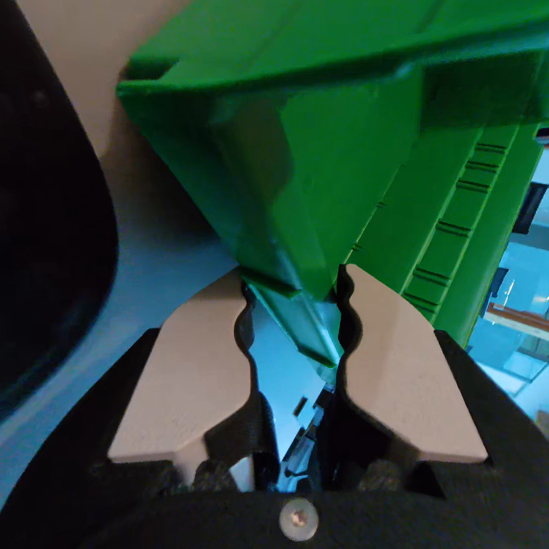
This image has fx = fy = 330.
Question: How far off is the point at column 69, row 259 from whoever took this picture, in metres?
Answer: 0.077 m

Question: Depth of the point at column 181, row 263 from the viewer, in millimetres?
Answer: 127 mm

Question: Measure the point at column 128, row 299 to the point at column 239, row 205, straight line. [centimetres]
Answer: 5.5 cm

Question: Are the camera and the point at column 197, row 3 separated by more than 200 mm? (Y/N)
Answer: N

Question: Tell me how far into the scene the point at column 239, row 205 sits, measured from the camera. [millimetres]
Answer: 84 mm

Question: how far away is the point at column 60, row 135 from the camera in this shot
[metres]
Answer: 0.069 m

